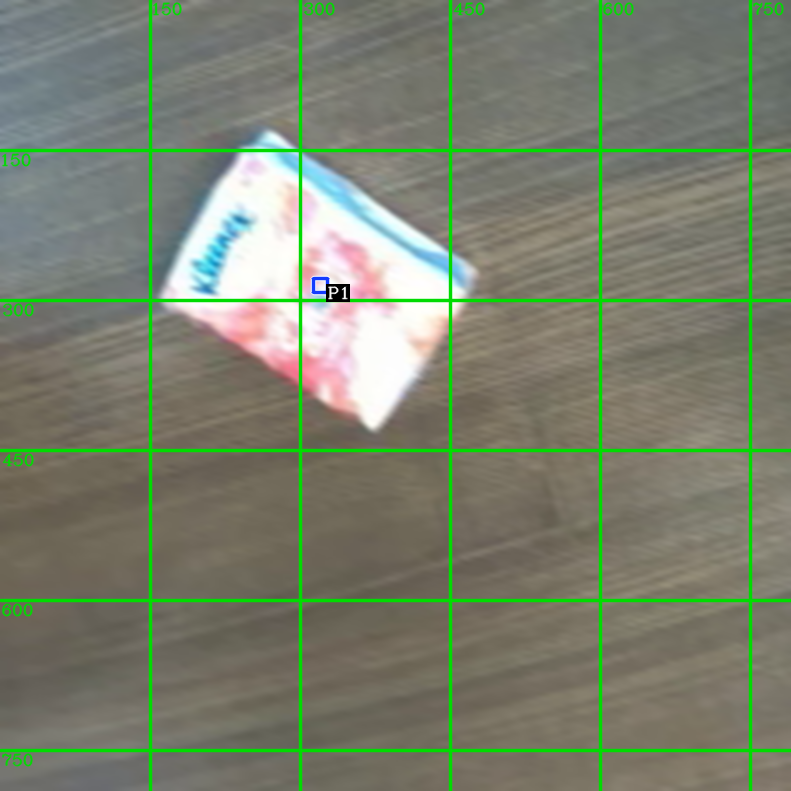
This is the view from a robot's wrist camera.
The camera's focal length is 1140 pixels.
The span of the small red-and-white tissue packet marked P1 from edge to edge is 7.6 cm.
